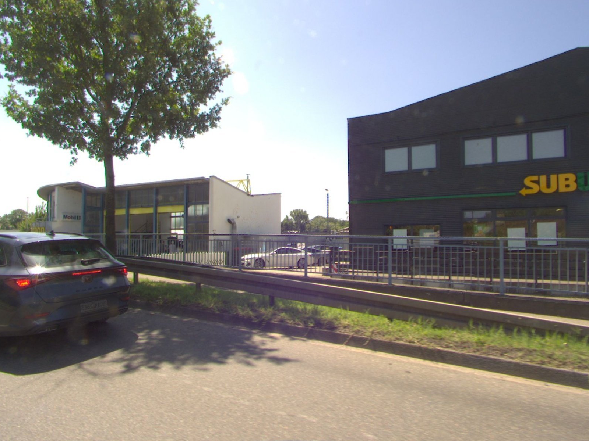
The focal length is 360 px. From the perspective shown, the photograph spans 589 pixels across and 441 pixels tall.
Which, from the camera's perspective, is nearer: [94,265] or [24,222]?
[94,265]

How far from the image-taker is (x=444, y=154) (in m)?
15.6

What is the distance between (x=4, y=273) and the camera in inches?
167

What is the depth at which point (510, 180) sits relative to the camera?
47.3 feet

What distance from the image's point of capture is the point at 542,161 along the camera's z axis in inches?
552

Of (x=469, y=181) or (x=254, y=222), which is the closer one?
(x=469, y=181)

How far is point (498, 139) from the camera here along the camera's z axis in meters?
14.8

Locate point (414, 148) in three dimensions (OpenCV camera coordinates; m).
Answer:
(5.33, -3.08, 16.22)

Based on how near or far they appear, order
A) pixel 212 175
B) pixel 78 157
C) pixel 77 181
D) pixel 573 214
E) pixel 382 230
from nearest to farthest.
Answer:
pixel 78 157, pixel 573 214, pixel 382 230, pixel 212 175, pixel 77 181

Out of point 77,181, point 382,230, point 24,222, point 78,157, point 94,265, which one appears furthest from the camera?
point 24,222

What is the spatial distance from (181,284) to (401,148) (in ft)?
38.9

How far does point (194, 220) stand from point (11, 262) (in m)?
22.9

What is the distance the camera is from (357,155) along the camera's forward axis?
56.5 ft

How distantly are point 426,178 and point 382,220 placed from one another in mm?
2582

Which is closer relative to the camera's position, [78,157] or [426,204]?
[78,157]

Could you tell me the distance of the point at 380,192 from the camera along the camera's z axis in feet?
54.4

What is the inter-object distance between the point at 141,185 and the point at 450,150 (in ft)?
74.9

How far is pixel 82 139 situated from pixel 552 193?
16159 millimetres

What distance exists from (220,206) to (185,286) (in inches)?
749

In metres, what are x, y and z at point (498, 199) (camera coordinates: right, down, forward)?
(8.14, -0.80, 14.57)

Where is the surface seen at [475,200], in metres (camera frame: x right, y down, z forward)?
(7.40, -0.79, 14.92)

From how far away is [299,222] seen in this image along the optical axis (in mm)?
70985

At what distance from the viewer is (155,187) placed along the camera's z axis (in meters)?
28.7
